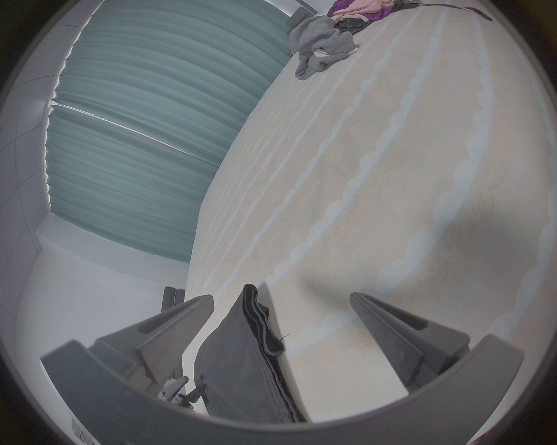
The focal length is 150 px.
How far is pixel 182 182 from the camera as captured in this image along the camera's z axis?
4.789 feet

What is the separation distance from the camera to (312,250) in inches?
5.58

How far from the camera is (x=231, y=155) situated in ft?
2.77

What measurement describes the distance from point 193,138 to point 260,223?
1.50m

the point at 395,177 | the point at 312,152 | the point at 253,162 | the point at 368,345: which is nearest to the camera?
the point at 368,345

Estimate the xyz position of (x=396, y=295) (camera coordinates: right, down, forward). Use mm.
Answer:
(75, 45, 74)

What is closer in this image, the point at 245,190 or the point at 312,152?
the point at 312,152

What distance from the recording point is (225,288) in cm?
27.3

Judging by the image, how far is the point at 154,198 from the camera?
1.45 metres

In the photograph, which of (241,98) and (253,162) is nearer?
(253,162)

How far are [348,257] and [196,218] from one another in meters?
2.02

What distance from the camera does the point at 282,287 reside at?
0.16 metres

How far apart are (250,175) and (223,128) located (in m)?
1.27

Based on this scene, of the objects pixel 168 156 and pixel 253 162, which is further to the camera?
pixel 168 156

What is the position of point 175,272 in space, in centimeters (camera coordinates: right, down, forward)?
(-154.2, 74.8, 193.4)

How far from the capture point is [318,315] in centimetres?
11.2

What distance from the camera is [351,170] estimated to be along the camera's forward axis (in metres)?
0.13

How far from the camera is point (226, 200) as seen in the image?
1.627ft

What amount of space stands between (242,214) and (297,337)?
25.3 cm

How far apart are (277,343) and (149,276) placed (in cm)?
240.6

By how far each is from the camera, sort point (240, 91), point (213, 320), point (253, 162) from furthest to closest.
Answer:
1. point (240, 91)
2. point (253, 162)
3. point (213, 320)

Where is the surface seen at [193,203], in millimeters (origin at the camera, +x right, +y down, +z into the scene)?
(-1018, -237, 1662)

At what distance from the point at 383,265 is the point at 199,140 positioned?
1654 millimetres
